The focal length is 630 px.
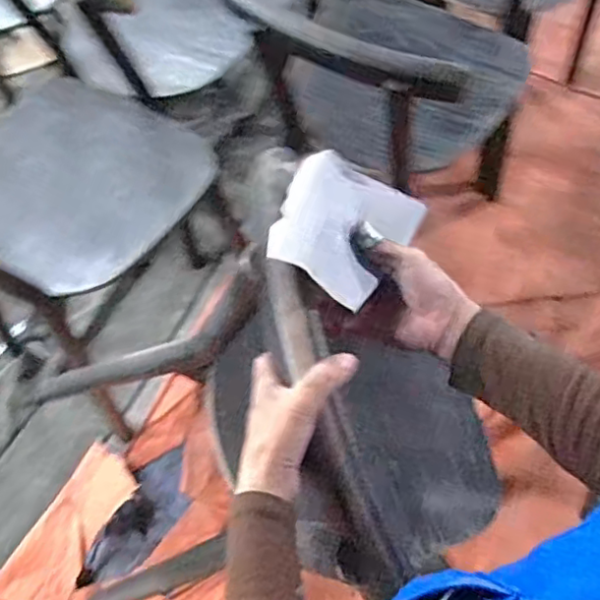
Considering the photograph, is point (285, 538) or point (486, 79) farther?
point (486, 79)

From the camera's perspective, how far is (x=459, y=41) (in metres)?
1.24

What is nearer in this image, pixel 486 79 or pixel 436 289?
pixel 436 289

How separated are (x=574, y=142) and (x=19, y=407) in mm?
1550

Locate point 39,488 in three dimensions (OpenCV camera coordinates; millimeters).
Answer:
(-581, 421, 1412)

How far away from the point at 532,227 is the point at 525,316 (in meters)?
0.28

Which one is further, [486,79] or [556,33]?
[556,33]

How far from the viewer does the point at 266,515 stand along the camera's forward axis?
41.1cm

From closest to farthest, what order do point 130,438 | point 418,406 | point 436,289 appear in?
point 436,289, point 418,406, point 130,438

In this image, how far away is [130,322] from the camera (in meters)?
1.60

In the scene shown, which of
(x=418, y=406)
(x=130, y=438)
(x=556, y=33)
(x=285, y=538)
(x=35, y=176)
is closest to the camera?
(x=285, y=538)

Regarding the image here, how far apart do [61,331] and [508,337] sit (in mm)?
874

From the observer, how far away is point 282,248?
1.478ft

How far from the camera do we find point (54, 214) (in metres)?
1.13

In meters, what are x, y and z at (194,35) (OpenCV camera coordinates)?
(-0.216, -0.539, 1.292)

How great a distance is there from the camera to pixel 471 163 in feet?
5.25

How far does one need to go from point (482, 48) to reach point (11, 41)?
1058 mm

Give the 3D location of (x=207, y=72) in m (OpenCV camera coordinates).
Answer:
(-0.186, -0.455, 1.264)

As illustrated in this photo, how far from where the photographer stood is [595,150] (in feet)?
5.53

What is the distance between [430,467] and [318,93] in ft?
2.09

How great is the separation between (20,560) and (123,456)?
0.29m

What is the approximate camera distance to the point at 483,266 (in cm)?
157.0

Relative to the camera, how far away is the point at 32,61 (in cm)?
149.9
